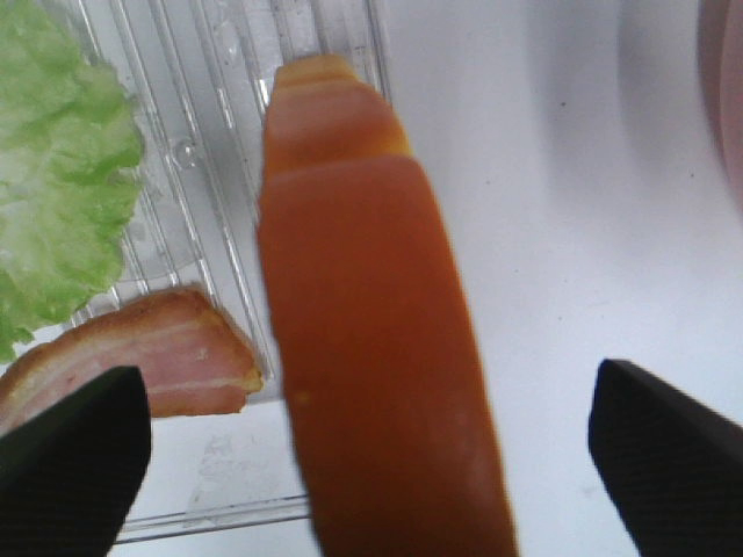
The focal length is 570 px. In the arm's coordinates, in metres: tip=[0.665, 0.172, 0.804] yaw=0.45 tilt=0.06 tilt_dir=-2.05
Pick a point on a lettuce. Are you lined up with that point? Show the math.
Lettuce: pixel (71, 142)
Going straight down, the gripper lands at: (376, 255)
Offset right in the picture ≈ -0.092 m
Offset up in the picture ≈ 0.037 m
Picture right, in the arm's axes = (cos(yaw), sin(yaw)) = (cos(0.45), sin(0.45)) = (0.900, 0.435)
Picture up, in the arm's axes = (-sin(yaw), cos(yaw)) = (-0.435, 0.900)
Move = offset right × picture right + offset up × picture up = -0.092 × (0.900, 0.435) + 0.037 × (-0.435, 0.900) = (-0.099, -0.007) m
Goal = tip + move = (0.665, 0.172) + (-0.099, -0.007) = (0.566, 0.165) m
Distance to move = √((-0.099)² + (-0.007)²) = 0.099 m
Lined up (within 0.02 m)? 0.099 ≥ 0.02, so no
